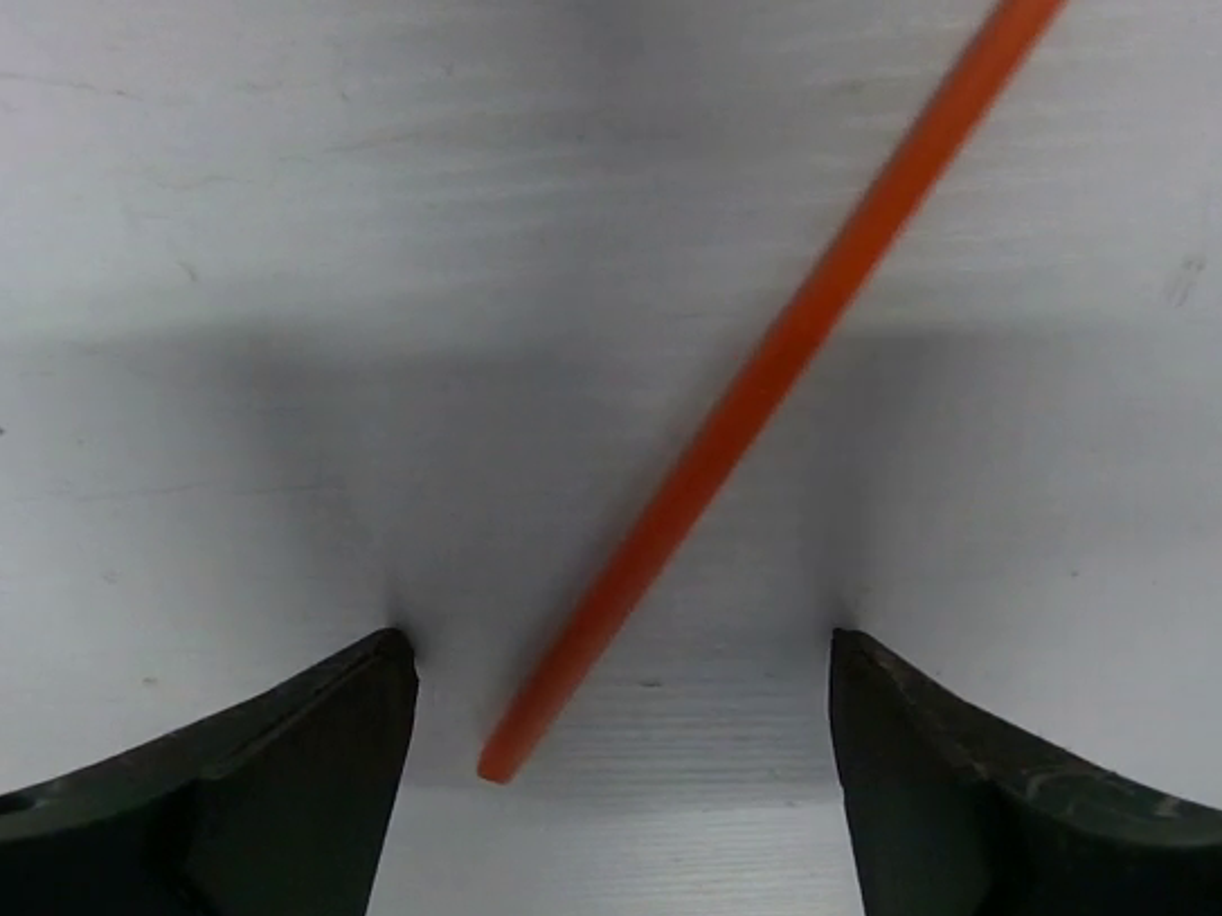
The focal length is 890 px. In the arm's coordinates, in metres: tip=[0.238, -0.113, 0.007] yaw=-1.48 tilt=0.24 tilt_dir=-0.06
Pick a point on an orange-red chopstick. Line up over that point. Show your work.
Orange-red chopstick: at (989, 46)
Where the gripper would land: (617, 645)
Offset right in the image ~ 0.042 m
Offset up in the image ~ 0.091 m
Image right, in the arm's axes = (cos(yaw), sin(yaw)) = (cos(-1.48), sin(-1.48)) = (0.091, -0.996)
Image up, in the arm's axes = (-sin(yaw), cos(yaw)) = (0.996, 0.091)
Move = offset right * image right + offset up * image up = 0.042 * (0.091, -0.996) + 0.091 * (0.996, 0.091) = (0.094, -0.034) m
Target = tip + move = (0.238, -0.113) + (0.094, -0.034) = (0.332, -0.147) m
Length of the move = sqrt(0.094**2 + (-0.034)**2) = 0.100 m
Lined up before moving (within 0.02 m)? 0.100 >= 0.02, so no
